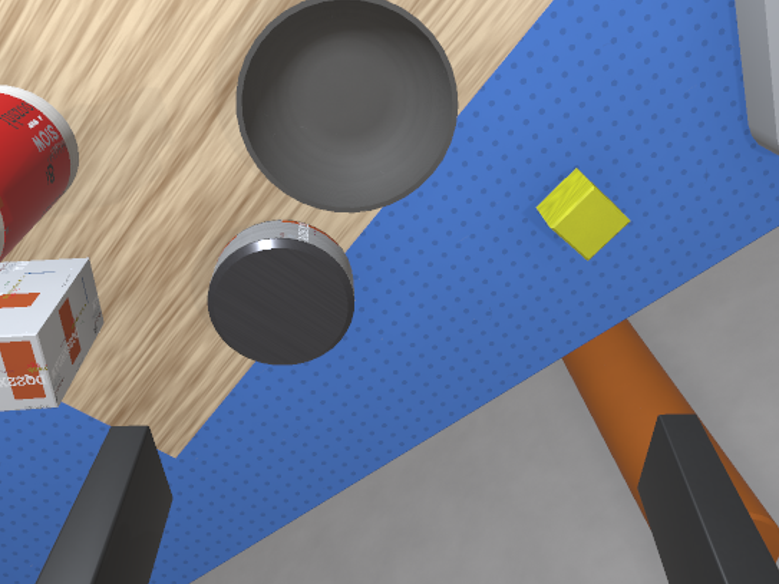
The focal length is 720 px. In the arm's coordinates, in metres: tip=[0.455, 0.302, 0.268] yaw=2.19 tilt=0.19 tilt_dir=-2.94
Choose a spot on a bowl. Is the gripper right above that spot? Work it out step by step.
Bowl: pixel (346, 102)
Where the gripper would land: (353, 86)
Gap right in the picture ~ -0.004 m
Gap up in the picture ~ -0.009 m
Picture right, in the arm's axes = (cos(yaw), sin(yaw)) = (cos(2.19), sin(2.19)) = (-0.580, 0.814)
Picture up, in the arm's axes = (-sin(yaw), cos(yaw)) = (-0.814, -0.580)
Move = gap right * picture right + gap up * picture up = -0.004 * (-0.580, 0.814) + (-0.009) * (-0.814, -0.580) = (0.010, 0.002) m
Target = tip + move = (0.455, 0.302) + (0.010, 0.002) = (0.465, 0.304) m
Length of the move = sqrt(0.010**2 + 0.002**2) = 0.010 m
Lined up (within 0.02 m)? 0.010 < 0.02, so yes
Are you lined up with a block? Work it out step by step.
Block: pixel (581, 214)
Where the gripper would land: (353, 86)
Gap right in the picture ~ 0.127 m
Gap up in the picture ~ -0.071 m
Picture right, in the arm's axes = (cos(yaw), sin(yaw)) = (cos(2.19), sin(2.19)) = (-0.580, 0.814)
Picture up, in the arm's axes = (-sin(yaw), cos(yaw)) = (-0.814, -0.580)
Move = gap right * picture right + gap up * picture up = 0.127 * (-0.580, 0.814) + (-0.071) * (-0.814, -0.580) = (-0.016, 0.145) m
Target = tip + move = (0.455, 0.302) + (-0.016, 0.145) = (0.439, 0.447) m
Length of the move = sqrt((-0.016)**2 + 0.145**2) = 0.146 m
Lined up (within 0.02 m)? 0.146 >= 0.02, so no
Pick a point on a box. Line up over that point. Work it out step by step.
Box: pixel (7, 340)
Where the gripper would land: (353, 86)
Gap right in the picture ~ -0.175 m
Gap up in the picture ~ -0.100 m
Picture right, in the arm's axes = (cos(yaw), sin(yaw)) = (cos(2.19), sin(2.19)) = (-0.580, 0.814)
Picture up, in the arm's axes = (-sin(yaw), cos(yaw)) = (-0.814, -0.580)
Move = gap right * picture right + gap up * picture up = -0.175 * (-0.580, 0.814) + (-0.100) * (-0.814, -0.580) = (0.183, -0.084) m
Target = tip + move = (0.455, 0.302) + (0.183, -0.084) = (0.638, 0.218) m
Length of the move = sqrt(0.183**2 + (-0.084)**2) = 0.201 m
Already lined up (within 0.02 m)? 0.201 >= 0.02, so no
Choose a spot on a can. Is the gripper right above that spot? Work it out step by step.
Can: pixel (281, 293)
Where the gripper would land: (353, 86)
Gap right in the picture ~ -0.046 m
Gap up in the picture ~ -0.110 m
Picture right, in the arm's axes = (cos(yaw), sin(yaw)) = (cos(2.19), sin(2.19)) = (-0.580, 0.814)
Picture up, in the arm's axes = (-sin(yaw), cos(yaw)) = (-0.814, -0.580)
Move = gap right * picture right + gap up * picture up = -0.046 * (-0.580, 0.814) + (-0.110) * (-0.814, -0.580) = (0.116, 0.026) m
Target = tip + move = (0.455, 0.302) + (0.116, 0.026) = (0.571, 0.328) m
Length of the move = sqrt(0.116**2 + 0.026**2) = 0.119 m
Lined up (within 0.02 m)? 0.119 >= 0.02, so no
